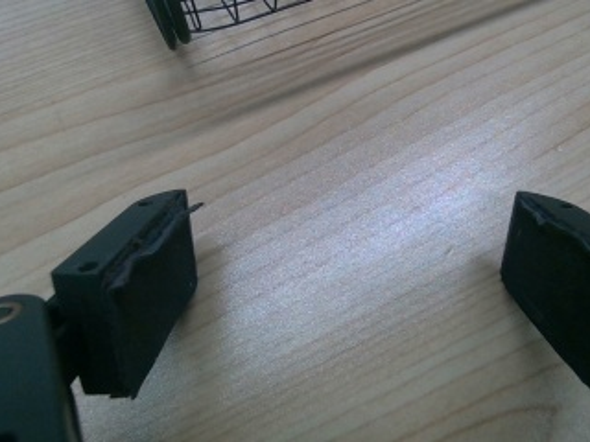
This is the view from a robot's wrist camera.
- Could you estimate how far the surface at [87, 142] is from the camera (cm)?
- 12.6 cm
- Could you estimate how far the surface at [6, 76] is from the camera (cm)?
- 13.9 cm
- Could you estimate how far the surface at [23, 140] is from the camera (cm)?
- 12.8 cm
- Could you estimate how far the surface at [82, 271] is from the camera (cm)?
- 6.5 cm
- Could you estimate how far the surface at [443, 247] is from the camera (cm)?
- 10.6 cm
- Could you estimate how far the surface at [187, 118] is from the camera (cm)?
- 12.8 cm
